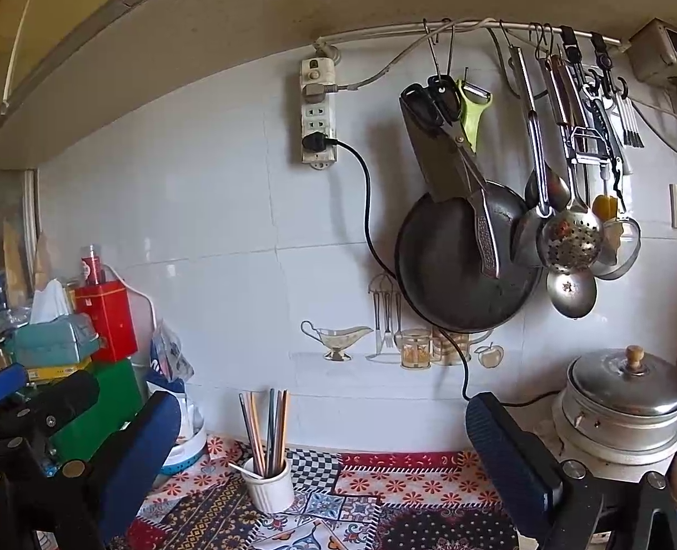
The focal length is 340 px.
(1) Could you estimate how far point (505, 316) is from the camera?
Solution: 49.8 cm
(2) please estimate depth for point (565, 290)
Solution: 45.4 cm
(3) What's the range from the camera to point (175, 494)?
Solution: 53.7 cm
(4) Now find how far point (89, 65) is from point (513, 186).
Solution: 76.4 cm
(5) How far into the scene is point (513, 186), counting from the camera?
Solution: 50.8 cm
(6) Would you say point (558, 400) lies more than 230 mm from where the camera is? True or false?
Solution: True
